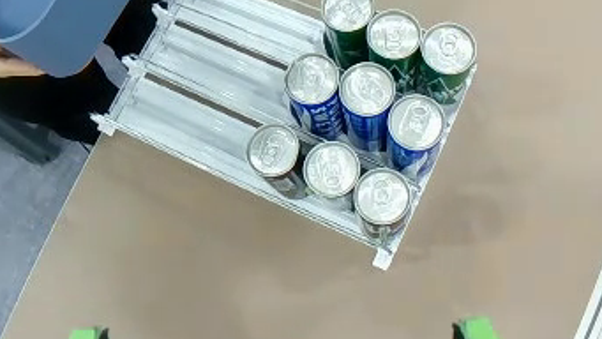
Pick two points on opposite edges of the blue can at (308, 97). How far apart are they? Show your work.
Actual span ≈ 4.4 cm
Edges: (291, 99), (338, 94)
Span in the image = √((338 − 291)² + (99 − 94)²) = 47 px
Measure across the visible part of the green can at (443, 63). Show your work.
Actual span ≈ 5.2 cm
Edges: (421, 62), (476, 66)
Span in the image = √((476 − 421)² + (66 − 62)²) = 55 px
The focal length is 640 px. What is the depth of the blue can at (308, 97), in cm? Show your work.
Depth = focal length × actual span / span in the image = 640 × 4.4 / 47 = 59.9 cm
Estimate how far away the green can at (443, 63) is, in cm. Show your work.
Depth = focal length × actual span / span in the image = 640 × 5.2 / 55 = 60.5 cm
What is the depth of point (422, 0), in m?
0.740
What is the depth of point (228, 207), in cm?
70.9
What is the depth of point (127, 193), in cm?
73.2
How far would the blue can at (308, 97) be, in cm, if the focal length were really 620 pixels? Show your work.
Depth = focal length × actual span / span in the image = 620 × 4.4 / 47 = 58.0 cm
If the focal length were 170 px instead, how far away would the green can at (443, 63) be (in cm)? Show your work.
Depth = focal length × actual span / span in the image = 170 × 5.2 / 55 = 16.1 cm
